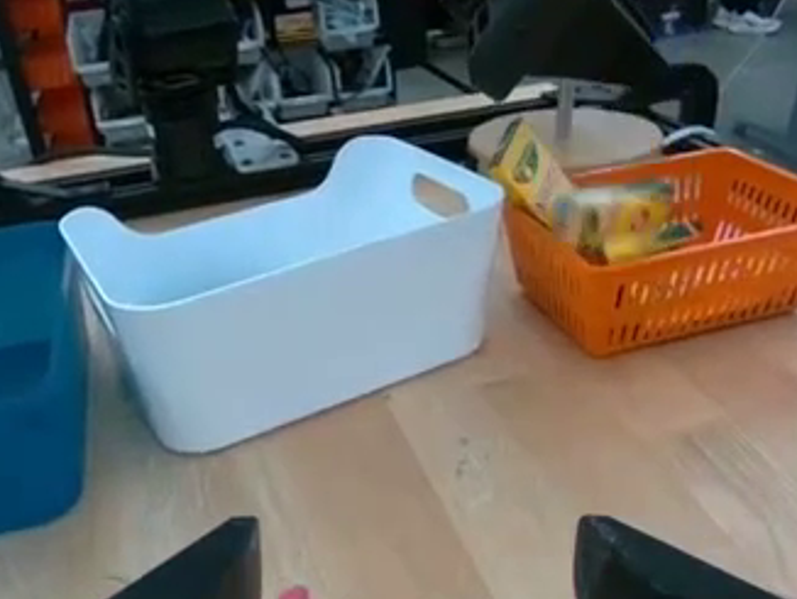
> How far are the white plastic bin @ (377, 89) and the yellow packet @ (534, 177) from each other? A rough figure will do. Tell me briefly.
Estimated: 75 inches.
